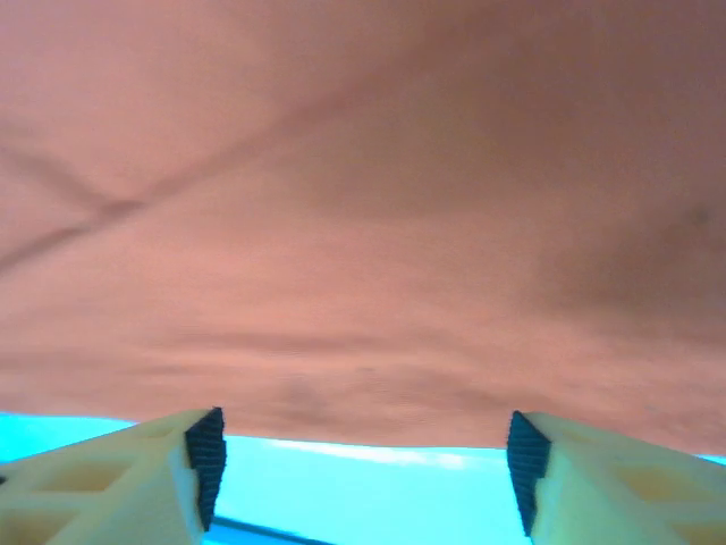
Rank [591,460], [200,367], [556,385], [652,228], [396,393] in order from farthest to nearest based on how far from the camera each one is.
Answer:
[200,367]
[396,393]
[556,385]
[652,228]
[591,460]

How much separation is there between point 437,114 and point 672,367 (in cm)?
8.7

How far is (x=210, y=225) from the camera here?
15.3 cm

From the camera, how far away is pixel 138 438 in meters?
0.075

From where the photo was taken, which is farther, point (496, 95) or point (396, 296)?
point (396, 296)

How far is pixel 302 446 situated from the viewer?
0.610 feet

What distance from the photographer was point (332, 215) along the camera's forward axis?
0.434ft

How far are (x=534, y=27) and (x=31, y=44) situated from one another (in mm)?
161

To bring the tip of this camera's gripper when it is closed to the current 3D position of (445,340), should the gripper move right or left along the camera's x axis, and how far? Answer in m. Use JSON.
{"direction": "right", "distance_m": 0.024}

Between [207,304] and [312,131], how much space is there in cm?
8.4

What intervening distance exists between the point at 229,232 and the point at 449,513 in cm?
13.2

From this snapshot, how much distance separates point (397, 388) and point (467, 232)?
0.204 feet

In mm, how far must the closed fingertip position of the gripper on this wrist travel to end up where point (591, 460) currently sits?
43

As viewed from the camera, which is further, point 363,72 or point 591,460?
point 363,72

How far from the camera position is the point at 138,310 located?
0.620ft

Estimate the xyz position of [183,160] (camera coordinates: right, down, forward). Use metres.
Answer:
(-0.058, -0.037, 0.146)

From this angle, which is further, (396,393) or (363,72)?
(396,393)

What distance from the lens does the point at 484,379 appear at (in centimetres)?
13.6

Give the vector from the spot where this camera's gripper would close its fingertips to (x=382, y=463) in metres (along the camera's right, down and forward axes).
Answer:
(0.007, 0.040, 0.077)

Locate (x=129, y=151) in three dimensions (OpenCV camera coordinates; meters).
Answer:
(-0.080, -0.042, 0.153)

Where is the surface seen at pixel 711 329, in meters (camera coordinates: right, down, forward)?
(0.084, 0.014, 0.105)

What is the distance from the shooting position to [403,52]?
0.348ft

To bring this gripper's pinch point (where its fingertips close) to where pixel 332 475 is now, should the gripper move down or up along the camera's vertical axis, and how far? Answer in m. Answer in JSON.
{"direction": "down", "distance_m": 0.051}

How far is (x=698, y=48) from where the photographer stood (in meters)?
0.085

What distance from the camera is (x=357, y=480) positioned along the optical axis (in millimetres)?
181

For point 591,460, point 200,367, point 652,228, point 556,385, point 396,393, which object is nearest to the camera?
point 591,460

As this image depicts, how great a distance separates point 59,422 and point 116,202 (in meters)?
0.180
